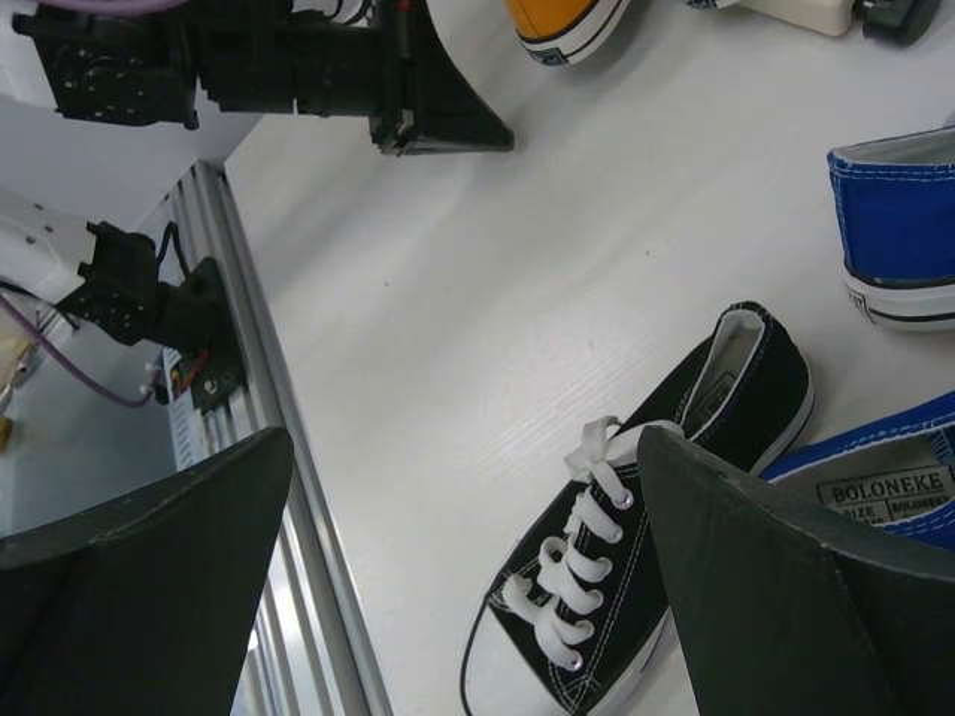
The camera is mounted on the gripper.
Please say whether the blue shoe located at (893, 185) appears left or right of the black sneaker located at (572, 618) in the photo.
right
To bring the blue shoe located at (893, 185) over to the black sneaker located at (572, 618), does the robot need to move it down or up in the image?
down
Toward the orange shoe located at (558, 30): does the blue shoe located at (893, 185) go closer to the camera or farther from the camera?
farther
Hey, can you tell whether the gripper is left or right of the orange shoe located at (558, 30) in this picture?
left
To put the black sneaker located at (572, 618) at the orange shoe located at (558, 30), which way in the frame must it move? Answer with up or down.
up
